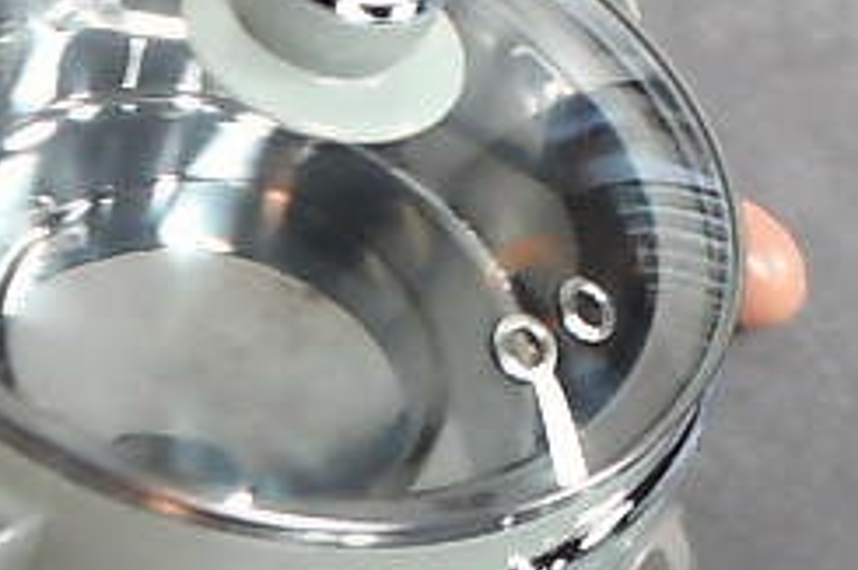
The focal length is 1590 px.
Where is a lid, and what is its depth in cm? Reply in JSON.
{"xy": [229, 159], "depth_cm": 50.2}
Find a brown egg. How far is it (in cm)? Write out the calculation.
Location: (775, 291)
Edges: (773, 215), (773, 323)
Apparent size = 323 − 215 = 108 px
Actual size ≈ 4.0 cm
Distance = focal length × actual size / apparent size = 1590 × 4.0 / 108 = 58.9 cm
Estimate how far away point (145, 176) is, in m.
0.50
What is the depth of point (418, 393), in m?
0.50
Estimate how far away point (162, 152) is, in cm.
49.2
